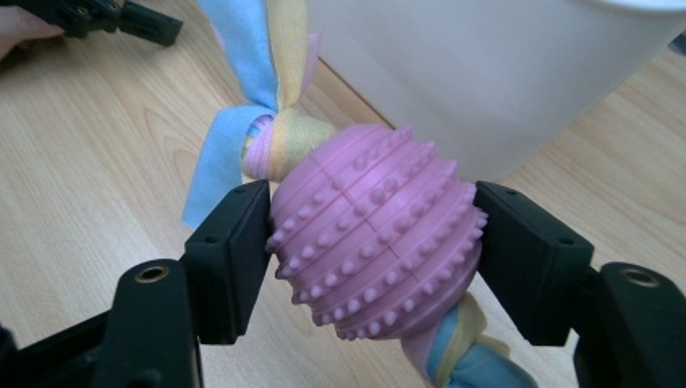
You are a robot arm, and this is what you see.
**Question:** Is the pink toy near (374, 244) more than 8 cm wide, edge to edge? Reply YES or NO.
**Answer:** NO.

